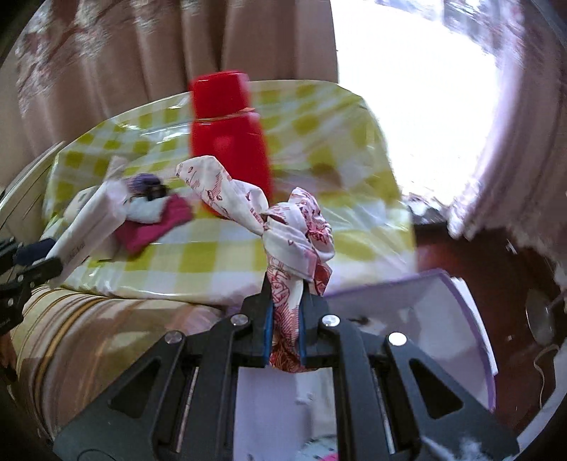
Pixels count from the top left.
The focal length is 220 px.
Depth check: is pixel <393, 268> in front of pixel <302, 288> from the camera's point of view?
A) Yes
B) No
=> B
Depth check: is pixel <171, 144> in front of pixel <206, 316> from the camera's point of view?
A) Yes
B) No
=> B
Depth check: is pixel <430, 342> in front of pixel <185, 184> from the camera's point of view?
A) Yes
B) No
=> A
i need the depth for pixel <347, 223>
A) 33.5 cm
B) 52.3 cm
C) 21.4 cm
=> A
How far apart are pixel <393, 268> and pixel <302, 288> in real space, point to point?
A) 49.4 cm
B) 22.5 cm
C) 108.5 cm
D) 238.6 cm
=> B
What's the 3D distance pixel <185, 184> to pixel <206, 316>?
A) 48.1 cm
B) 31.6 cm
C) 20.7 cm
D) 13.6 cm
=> B
